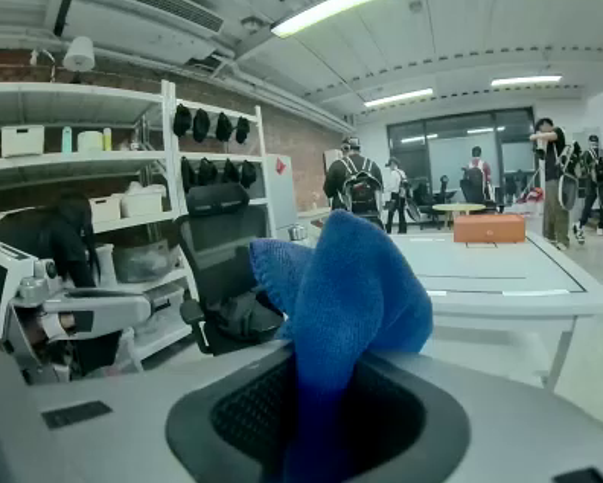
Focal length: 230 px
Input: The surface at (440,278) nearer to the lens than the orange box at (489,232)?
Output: yes
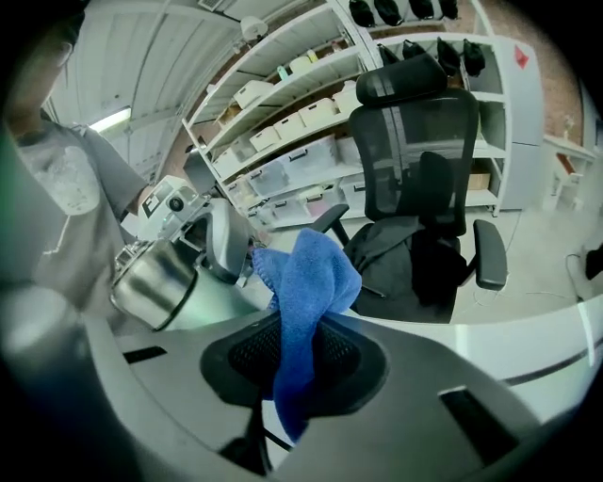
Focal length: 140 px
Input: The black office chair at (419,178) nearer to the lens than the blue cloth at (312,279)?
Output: no
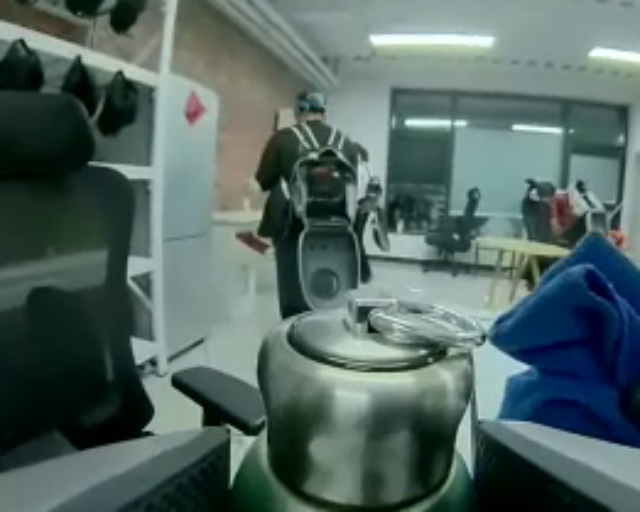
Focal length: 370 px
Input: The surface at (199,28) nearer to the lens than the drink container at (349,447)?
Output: no
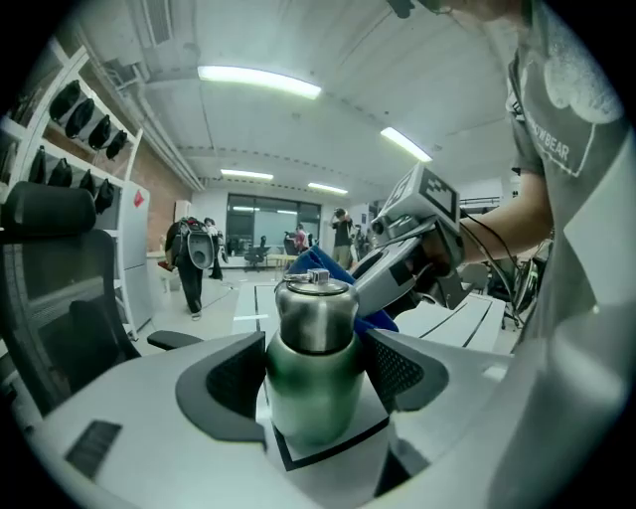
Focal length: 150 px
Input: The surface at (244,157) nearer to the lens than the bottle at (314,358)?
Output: no
